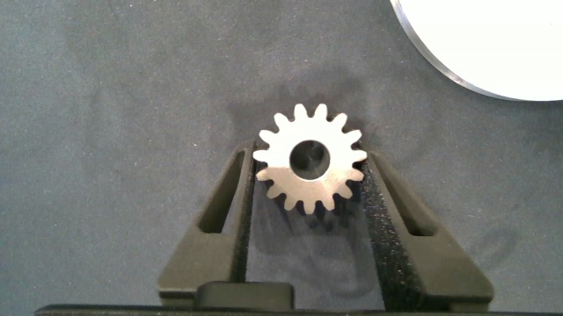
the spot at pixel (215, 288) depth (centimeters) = 6.2
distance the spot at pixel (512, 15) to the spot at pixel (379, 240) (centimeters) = 10.8
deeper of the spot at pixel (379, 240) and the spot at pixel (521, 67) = spot at pixel (521, 67)
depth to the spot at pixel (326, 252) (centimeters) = 14.0
